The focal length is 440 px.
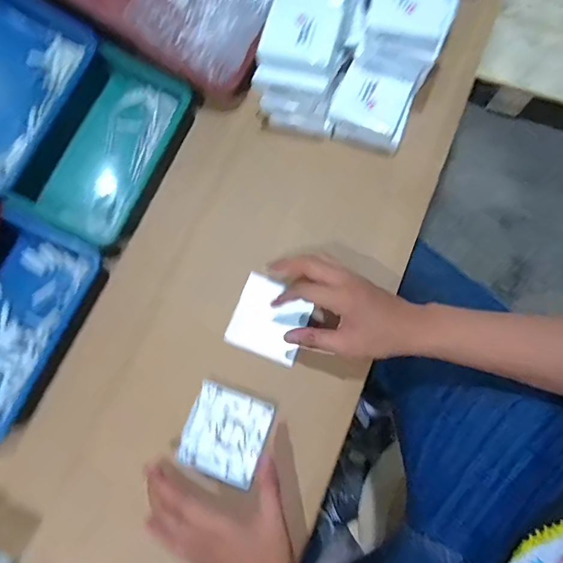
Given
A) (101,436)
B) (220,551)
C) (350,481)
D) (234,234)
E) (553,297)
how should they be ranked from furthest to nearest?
(553,297), (350,481), (234,234), (101,436), (220,551)

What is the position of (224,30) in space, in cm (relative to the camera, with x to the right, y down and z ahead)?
(-8.0, -34.9, 61.1)

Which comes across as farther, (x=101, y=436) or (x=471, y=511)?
(x=101, y=436)

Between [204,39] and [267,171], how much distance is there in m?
0.199

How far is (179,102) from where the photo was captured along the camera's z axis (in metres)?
0.583

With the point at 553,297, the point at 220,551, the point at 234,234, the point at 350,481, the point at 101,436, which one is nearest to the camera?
the point at 220,551

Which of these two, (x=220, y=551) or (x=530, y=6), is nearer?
(x=220, y=551)

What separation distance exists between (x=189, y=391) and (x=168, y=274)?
0.551ft

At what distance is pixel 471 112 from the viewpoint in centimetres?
138.1

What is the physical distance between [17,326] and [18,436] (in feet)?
0.421

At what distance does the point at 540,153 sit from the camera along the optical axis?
141.7 cm

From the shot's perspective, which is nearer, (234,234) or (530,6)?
(234,234)

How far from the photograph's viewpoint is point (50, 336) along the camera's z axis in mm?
522

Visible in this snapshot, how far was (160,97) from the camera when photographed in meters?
0.585

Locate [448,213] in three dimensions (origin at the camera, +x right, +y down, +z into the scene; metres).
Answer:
(0.505, -0.206, 1.329)

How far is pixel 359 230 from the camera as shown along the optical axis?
58.7cm

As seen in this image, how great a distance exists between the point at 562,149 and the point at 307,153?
1.222m

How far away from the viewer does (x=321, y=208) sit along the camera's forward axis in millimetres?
602

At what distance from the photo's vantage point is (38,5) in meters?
0.535

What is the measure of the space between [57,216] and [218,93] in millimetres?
264

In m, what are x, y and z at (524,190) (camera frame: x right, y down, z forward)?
(0.769, -0.288, 1.389)

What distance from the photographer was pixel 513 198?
4.513 feet

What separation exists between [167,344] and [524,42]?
1513mm
